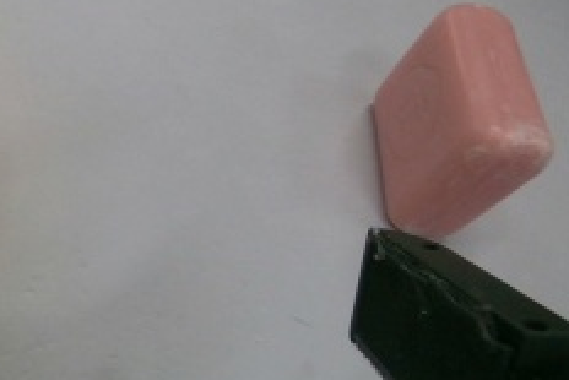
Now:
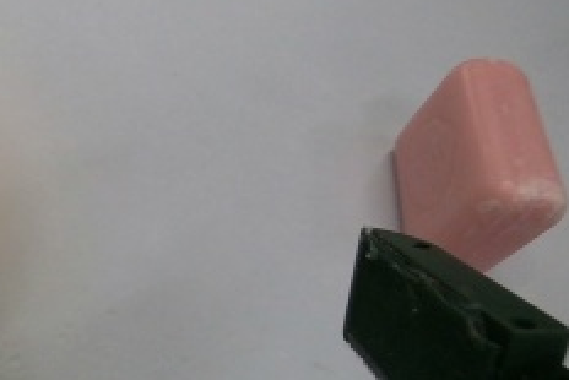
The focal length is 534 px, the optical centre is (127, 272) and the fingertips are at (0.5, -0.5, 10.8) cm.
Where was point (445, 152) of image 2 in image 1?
[429, 100]
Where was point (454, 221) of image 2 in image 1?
[439, 170]
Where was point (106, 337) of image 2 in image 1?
[78, 291]
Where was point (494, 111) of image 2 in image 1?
[480, 57]
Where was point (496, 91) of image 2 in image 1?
[482, 37]
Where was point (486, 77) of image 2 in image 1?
[472, 22]
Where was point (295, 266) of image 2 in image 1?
[275, 219]
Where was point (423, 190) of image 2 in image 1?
[405, 140]
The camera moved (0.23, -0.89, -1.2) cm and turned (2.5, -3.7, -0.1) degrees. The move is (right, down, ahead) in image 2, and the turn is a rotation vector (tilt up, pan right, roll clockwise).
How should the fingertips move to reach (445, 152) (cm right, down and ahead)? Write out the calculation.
Same point in image 1: (429, 100)
Lens distortion: small
Without the rotation = (429, 100) rotated by (-2.5, 3.7, 0.1) degrees = (472, 120)
Disparity in y = 120 - 152 = -32 px
Pixels from centre = 120 - 272 = -152 px
Depth = (focal length * move down - pixels from centre * move ahead) / disparity = (534 * (-0.89) - (-152) * (-1.2)) / (-32) = (-475.26 - 182.4) / (-32) = -657.66 / (-32) = 20.6 cm
Right of the camera = (x - centre x) * depth / focal length = (445 - 127) * 20.6 / 534 = 12.3 cm
Down from the camera = (y - centre y) * depth / focal length = (152 - 272) * 20.6 / 534 = -4.6 cm
Offset = (right, down, depth) - fingertips = (12.3, -4.6, 20.6) - (0.5, -0.5, 10.8) = (11.8, -4.1, 9.8) cm
Would closing now pinch that exact spot? no
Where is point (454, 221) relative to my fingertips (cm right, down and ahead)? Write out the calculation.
Same point in image 1: (439, 170)
Lens distortion: small
Without the rotation = (439, 170) rotated by (-2.5, 3.7, 0.1) degrees = (485, 191)
Disparity in x = 485 - 454 = 31 px
Pixels from centre = 485 - 127 = 358 px
Depth = (focal length * move right - pixels from centre * move ahead) / disparity = (534 * 0.23 - 358 * (-1.2)) / 31 = (122.82 - (-429.6)) / 31 = 552.42 / 31 = 17.8 cm
Right of the camera = (x - centre x) * depth / focal length = (454 - 127) * 17.8 / 534 = 10.9 cm
Down from the camera = (y - centre y) * depth / focal length = (221 - 272) * 17.8 / 534 = -1.7 cm
Offset = (right, down, depth) - fingertips = (10.9, -1.7, 17.8) - (0.5, -0.5, 10.8) = (10.4, -1.2, 7.0) cm
Would closing now pinch that exact spot? no
